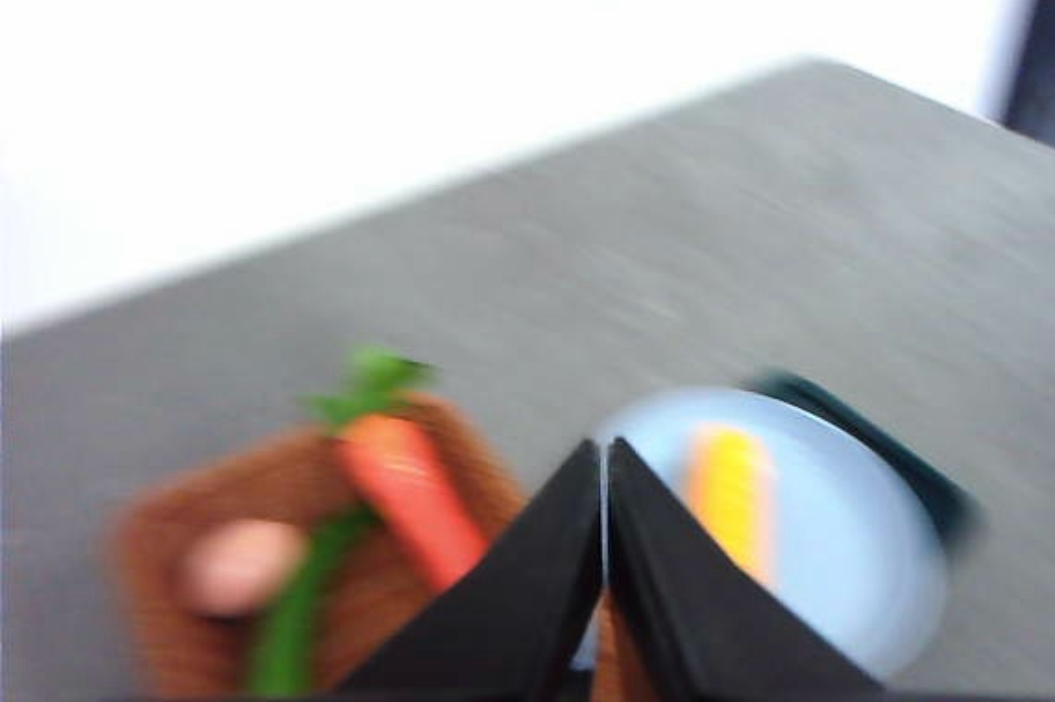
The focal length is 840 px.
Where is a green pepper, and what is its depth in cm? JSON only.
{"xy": [281, 654], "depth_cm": 41.7}
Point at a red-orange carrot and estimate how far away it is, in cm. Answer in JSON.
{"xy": [388, 453], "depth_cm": 48.2}
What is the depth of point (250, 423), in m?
0.587
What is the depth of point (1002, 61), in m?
1.454
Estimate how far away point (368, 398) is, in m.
0.498
